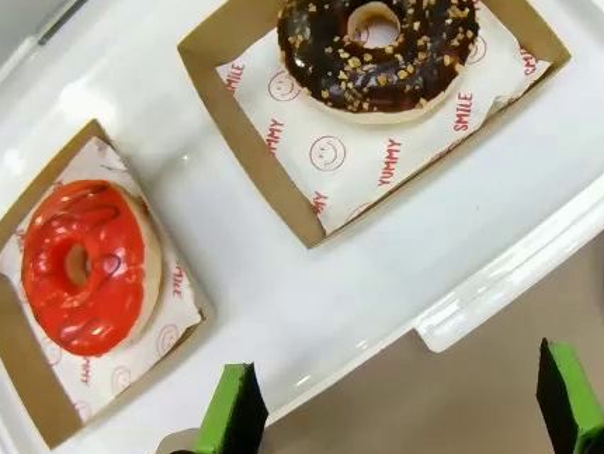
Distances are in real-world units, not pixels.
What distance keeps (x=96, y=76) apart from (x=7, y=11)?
83 millimetres

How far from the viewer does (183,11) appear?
0.937ft

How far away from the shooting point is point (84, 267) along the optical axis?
0.26 m

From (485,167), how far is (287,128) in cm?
9.9

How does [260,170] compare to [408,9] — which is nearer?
[408,9]

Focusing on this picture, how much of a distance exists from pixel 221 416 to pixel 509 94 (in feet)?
0.61

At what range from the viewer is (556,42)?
0.19 metres

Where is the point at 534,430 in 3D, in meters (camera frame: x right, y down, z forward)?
(0.107, 0.097, 0.209)

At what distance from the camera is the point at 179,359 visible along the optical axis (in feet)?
0.86

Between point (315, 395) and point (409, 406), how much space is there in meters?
0.04

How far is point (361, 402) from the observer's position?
0.772ft

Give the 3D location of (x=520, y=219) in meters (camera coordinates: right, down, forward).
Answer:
(0.098, -0.003, 0.215)

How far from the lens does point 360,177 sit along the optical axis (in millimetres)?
240

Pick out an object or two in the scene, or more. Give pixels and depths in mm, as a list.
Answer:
- red-glazed donut (83,266): 264 mm

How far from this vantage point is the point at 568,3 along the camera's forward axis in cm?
20.8

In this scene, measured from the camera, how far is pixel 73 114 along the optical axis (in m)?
0.30

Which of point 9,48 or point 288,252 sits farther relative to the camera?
point 9,48

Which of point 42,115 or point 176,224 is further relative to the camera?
point 42,115
